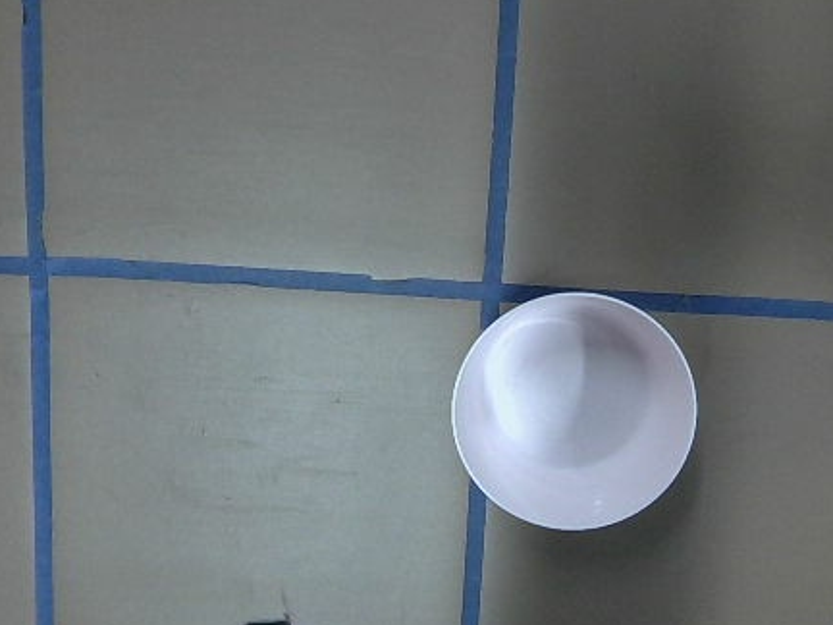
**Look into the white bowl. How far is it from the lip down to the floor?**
1.6 inches

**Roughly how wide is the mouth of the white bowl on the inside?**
4.2 inches

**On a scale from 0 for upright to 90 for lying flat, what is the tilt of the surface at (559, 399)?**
89 deg

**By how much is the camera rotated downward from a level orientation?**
79 deg

